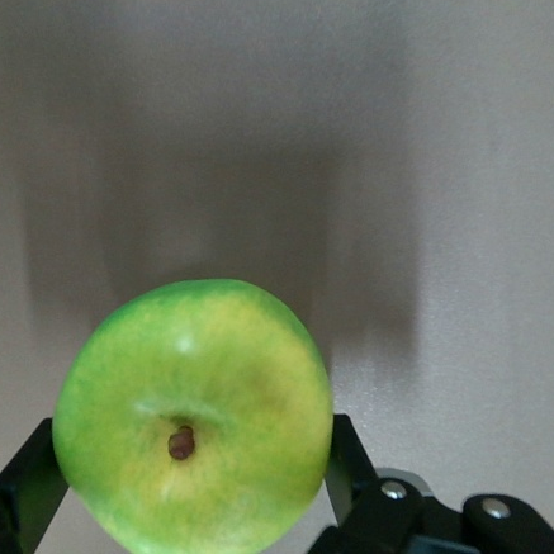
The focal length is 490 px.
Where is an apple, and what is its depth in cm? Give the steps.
Position in the image: (193, 413)
Edge pixels: (53, 416), (331, 416)
Size in pixels = 331 - 53 = 278 px
Actual size ≈ 7.4 cm
Distance from the camera = focal length · actual size / size in pixels = 490 · 7.4 / 278 = 13.0 cm
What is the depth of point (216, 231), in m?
0.178
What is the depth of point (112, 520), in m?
0.122
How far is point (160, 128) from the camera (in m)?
0.178
